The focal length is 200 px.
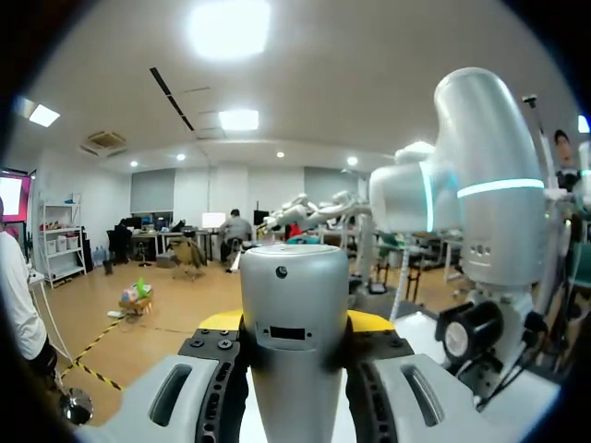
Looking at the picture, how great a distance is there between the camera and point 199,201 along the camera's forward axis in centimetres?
437.6

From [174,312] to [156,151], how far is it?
3426 millimetres

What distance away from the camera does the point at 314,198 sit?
4841 millimetres

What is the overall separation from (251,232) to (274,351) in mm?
3940

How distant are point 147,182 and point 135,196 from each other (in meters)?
0.546

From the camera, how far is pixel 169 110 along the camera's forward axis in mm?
1904

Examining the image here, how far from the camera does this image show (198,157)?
3.895 m

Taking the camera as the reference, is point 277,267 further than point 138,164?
No

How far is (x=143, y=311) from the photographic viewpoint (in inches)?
61.79

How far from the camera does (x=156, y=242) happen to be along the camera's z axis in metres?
3.848

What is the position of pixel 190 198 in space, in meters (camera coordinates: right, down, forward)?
(-2.740, -0.743, 4.318)

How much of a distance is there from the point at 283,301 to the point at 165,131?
3.752 metres

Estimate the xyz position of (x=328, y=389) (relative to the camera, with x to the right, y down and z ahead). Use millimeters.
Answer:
(14, 78, 71)

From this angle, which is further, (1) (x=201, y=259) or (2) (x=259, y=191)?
(2) (x=259, y=191)

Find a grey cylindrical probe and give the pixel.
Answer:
[295, 287]

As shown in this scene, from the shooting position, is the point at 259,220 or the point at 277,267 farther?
the point at 259,220

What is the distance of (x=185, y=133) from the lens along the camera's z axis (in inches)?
107.57

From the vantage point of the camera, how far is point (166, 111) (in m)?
1.902
